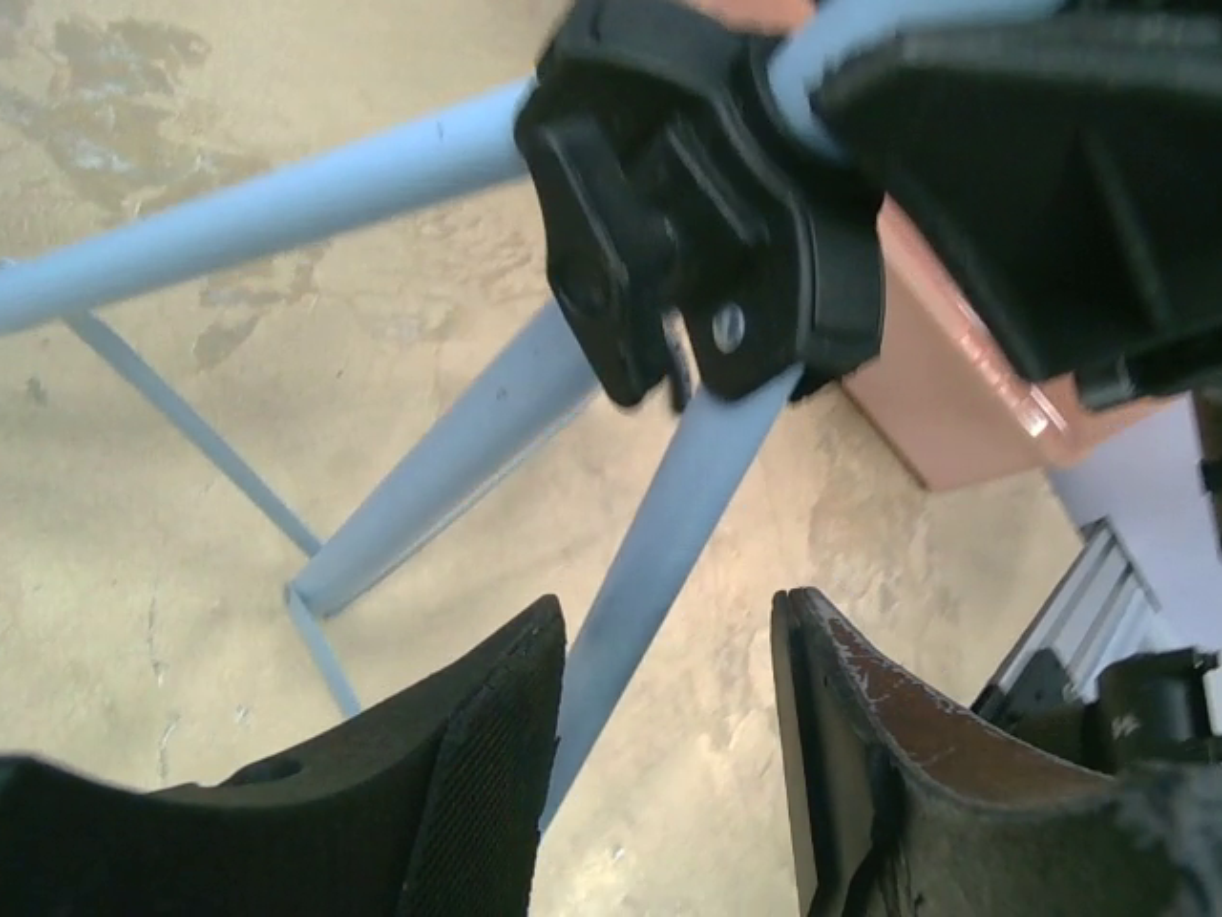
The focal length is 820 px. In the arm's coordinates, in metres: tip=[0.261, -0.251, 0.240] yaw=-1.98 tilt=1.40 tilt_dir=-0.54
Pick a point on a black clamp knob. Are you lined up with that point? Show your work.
Black clamp knob: pixel (703, 224)
Going straight down, the gripper lands at: (340, 776)
Offset right in the image ≈ -0.032 m (measured parallel to the ground, though from here the point appears right of the landing spot)
Offset up in the image ≈ 0.032 m
Image right, in the arm's axes = (cos(yaw), sin(yaw)) = (cos(-1.98), sin(-1.98)) = (-0.398, -0.917)
Image up, in the arm's axes = (-sin(yaw), cos(yaw)) = (0.917, -0.398)
Move = offset right * image right + offset up * image up = -0.032 * (-0.398, -0.917) + 0.032 * (0.917, -0.398) = (0.042, 0.017) m
Target = tip + move = (0.261, -0.251) + (0.042, 0.017) = (0.303, -0.234) m
Length of the move = sqrt(0.042^2 + 0.017^2) = 0.045 m
Lined up (within 0.02 m)? 0.045 >= 0.02, so no
